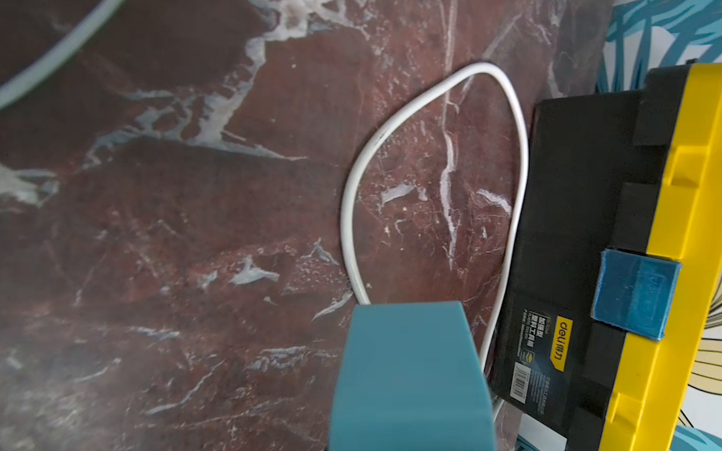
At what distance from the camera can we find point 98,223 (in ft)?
0.499

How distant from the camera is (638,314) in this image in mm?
264

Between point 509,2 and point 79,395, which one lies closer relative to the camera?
point 79,395

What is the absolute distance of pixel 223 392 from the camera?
19.2 centimetres

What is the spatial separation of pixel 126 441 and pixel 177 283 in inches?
2.83

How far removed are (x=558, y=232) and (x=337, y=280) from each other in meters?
0.244

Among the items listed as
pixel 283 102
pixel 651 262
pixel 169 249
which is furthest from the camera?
pixel 651 262

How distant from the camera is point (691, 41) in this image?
43.9cm

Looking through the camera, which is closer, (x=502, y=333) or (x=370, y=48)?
(x=370, y=48)

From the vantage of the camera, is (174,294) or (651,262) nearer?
(174,294)

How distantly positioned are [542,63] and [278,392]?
1.271 feet

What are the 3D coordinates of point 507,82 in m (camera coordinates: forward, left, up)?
(0.305, -0.133, 0.121)

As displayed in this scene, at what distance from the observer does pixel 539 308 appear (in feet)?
1.139

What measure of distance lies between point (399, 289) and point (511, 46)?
0.774ft

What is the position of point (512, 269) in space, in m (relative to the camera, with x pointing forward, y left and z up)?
(0.375, -0.177, -0.049)

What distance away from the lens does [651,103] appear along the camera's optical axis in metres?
0.263

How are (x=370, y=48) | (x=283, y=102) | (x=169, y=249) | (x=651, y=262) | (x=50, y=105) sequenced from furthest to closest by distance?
(x=651, y=262) → (x=370, y=48) → (x=283, y=102) → (x=169, y=249) → (x=50, y=105)

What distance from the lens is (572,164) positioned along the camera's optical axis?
0.322 meters

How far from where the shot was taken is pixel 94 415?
159 millimetres

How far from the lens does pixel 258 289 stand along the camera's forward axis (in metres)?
0.197

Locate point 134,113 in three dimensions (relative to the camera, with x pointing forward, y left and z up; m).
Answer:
(0.155, 0.089, 0.041)

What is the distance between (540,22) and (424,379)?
389 mm

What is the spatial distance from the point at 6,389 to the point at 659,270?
399mm
